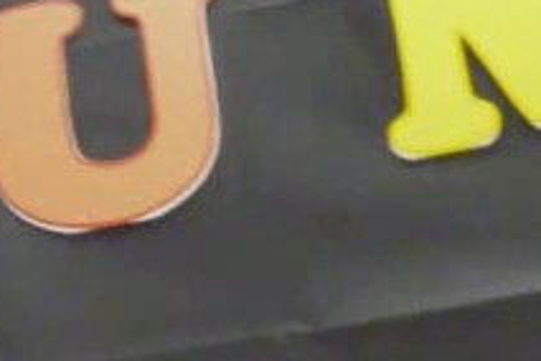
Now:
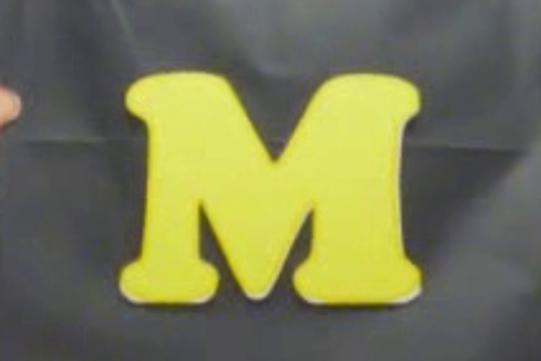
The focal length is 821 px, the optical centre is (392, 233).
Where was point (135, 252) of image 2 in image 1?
[400, 104]
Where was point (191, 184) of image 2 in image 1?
[444, 15]
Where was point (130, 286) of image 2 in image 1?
[402, 142]
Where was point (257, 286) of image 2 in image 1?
out of view
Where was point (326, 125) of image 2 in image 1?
out of view
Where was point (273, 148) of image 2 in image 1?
out of view
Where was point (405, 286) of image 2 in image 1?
out of view
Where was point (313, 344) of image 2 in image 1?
out of view
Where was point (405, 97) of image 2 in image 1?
out of view
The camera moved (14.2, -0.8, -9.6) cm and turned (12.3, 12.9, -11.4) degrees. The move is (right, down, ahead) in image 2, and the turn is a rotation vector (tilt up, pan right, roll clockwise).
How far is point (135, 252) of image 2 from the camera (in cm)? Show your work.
Same point in image 1: (400, 104)
Lens distortion: too large to triangulate
Depth ≈ 94.2 cm
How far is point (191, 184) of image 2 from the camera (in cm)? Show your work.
Same point in image 1: (444, 15)
Lens distortion: too large to triangulate
Depth ≈ 96.7 cm
